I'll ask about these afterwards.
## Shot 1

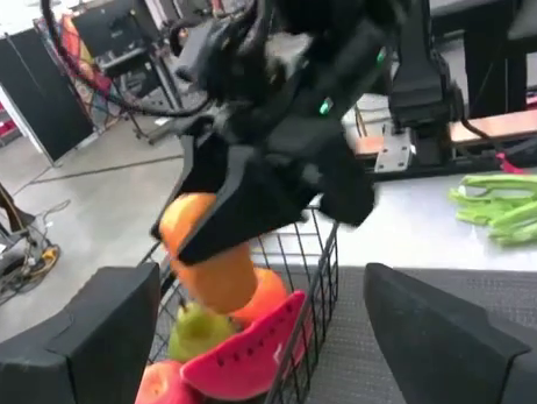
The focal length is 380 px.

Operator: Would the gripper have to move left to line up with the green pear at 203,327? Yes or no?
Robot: yes
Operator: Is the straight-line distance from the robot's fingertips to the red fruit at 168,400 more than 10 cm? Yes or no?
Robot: yes
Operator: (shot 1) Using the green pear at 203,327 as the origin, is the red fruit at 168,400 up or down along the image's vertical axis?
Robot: down
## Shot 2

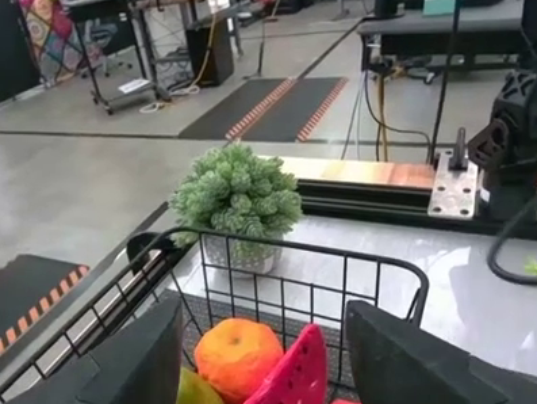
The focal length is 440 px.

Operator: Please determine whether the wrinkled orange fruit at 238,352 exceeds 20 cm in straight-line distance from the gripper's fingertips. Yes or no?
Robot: yes
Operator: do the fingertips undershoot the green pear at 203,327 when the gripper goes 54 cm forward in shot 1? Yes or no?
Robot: no
